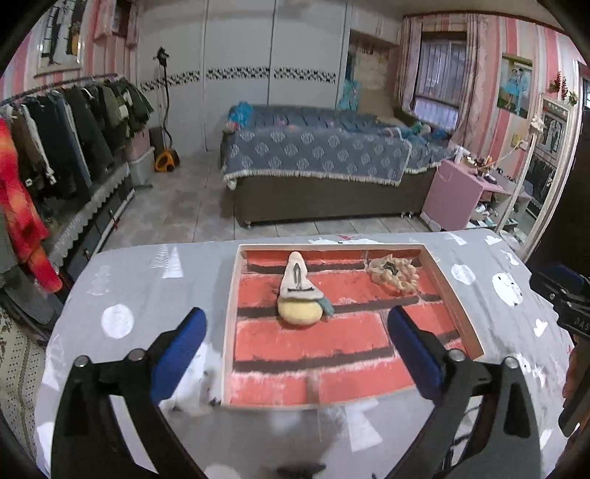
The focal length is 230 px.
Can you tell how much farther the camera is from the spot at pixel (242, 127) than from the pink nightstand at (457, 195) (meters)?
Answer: 0.46 m
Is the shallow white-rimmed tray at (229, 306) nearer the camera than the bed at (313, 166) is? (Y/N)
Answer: Y
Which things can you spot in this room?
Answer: There is a bed, a rack of clothes, a pink nightstand, a mirror, a curtained window, and a table holding a brick-patterned tray with a beige scrunchie and a small cone-shaped item on it.
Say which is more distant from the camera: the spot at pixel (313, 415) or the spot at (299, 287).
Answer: the spot at (299, 287)
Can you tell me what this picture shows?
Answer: Black gripper fingers with blue pads reach over a grey patterned tablecloth toward a red brick-patterned tray with small items on it, in a bedroom with pink striped walls.
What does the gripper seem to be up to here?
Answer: Possibly handling small items on a tray
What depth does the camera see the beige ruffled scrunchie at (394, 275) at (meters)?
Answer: 0.33 m
